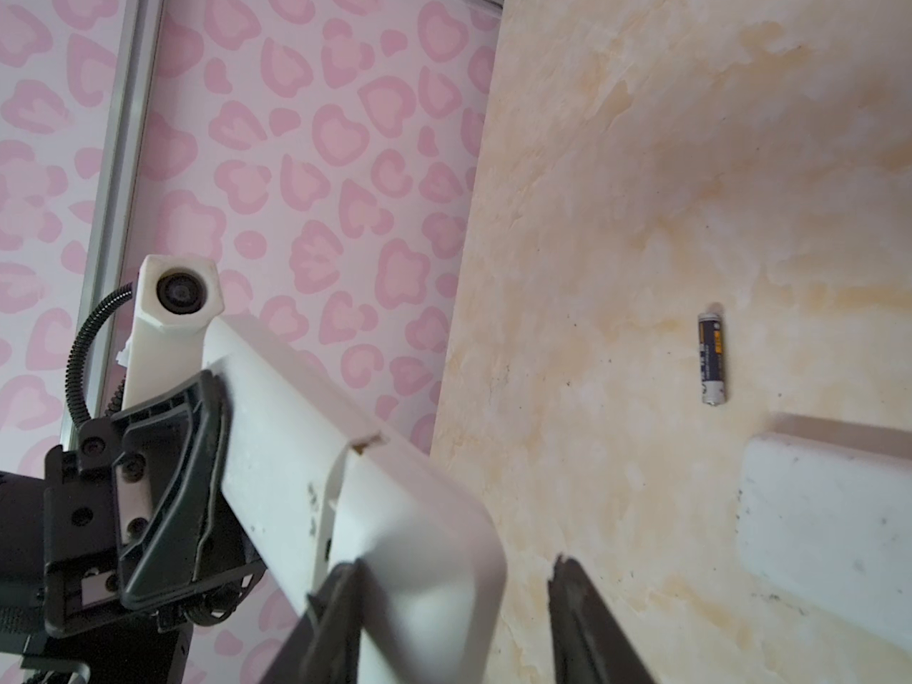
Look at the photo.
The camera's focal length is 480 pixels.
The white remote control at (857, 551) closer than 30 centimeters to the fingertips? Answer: Yep
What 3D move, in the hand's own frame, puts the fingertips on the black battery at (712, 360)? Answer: Right: 13.0 centimeters, down: 3.7 centimeters, forward: 13.8 centimeters
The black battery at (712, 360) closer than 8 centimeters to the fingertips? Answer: Nope
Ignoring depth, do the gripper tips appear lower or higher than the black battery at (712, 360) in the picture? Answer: Lower
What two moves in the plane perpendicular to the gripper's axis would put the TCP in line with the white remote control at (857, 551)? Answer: Right: 13.7 centimeters, down: 5.0 centimeters
